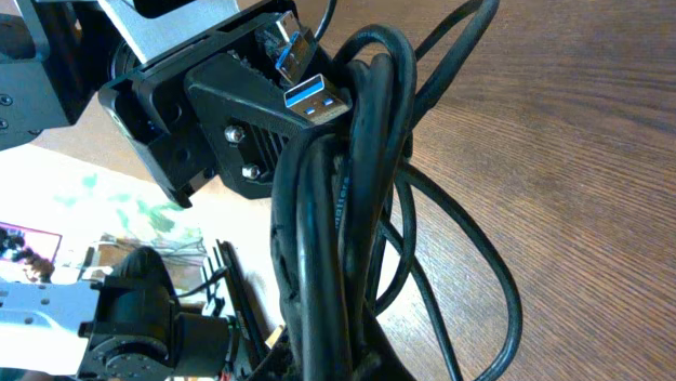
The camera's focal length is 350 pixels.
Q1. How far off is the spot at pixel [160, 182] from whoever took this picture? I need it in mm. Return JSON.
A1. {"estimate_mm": 154}

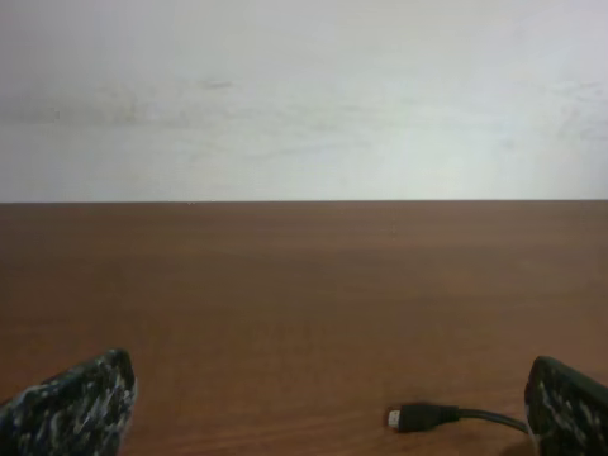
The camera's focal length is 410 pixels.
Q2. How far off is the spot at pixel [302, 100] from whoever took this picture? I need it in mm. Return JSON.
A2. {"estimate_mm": 574}

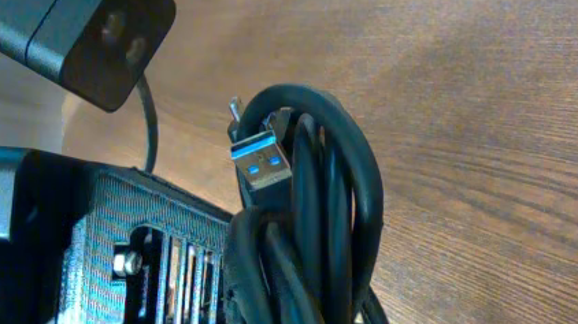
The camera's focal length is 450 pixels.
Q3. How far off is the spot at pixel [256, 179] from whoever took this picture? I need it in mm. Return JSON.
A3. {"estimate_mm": 99}

